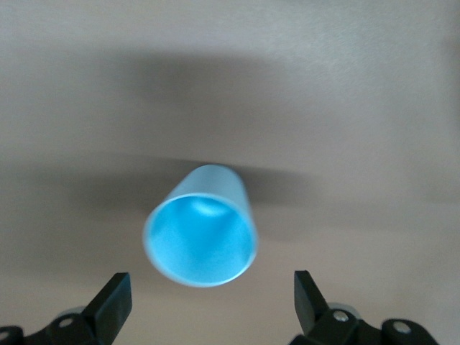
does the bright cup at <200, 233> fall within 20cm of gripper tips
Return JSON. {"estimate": true}
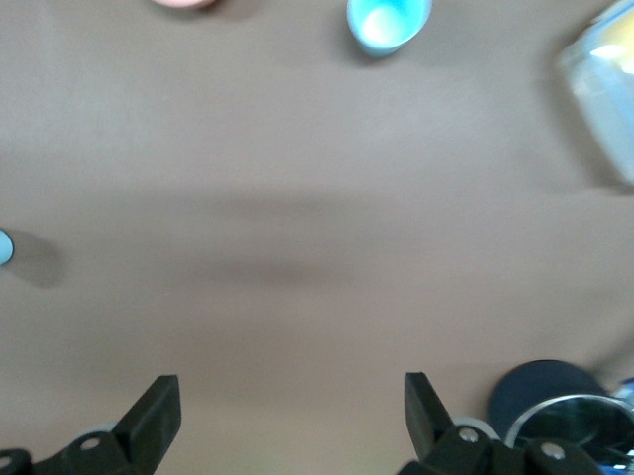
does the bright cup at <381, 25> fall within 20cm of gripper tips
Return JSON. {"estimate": false}
